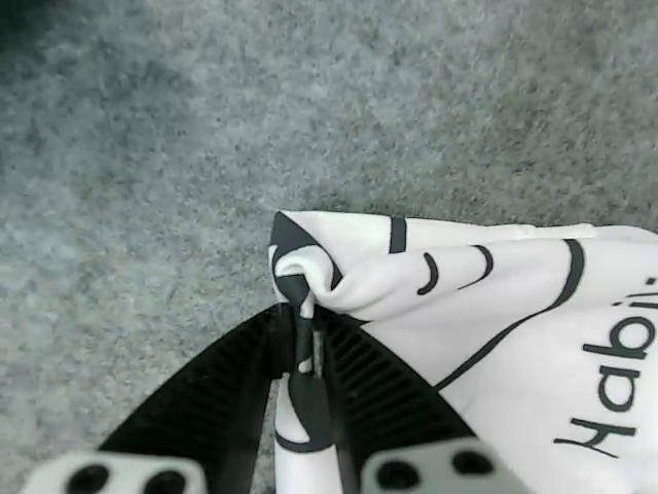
Question: What's the spatial distance between the spot at pixel (409, 333) and the spot at pixel (279, 163) (cm)? A rough figure will do. Just the number.
Answer: 6

Question: How long would a straight line from the spot at pixel (477, 56) to the spot at pixel (656, 324) be (cm)? A rough figure will do. Just the number.
Answer: 9

Question: Kindly provide the distance between the spot at pixel (122, 313) and the spot at pixel (25, 105). Answer in cm. A rough figure will do. Just the number.
Answer: 6

Question: Where along the depth axis is the spot at pixel (477, 56), counting from the camera (cm)? A rough figure will do. Just the number.
Answer: 12

Question: How far is the spot at pixel (656, 324) from me, looking through this camera (cm)? A rough figure will do. Just the number.
Answer: 13

Question: From the camera, how far is the spot at pixel (279, 163) (cm)? A rough figure will do. Just the number.
Answer: 13

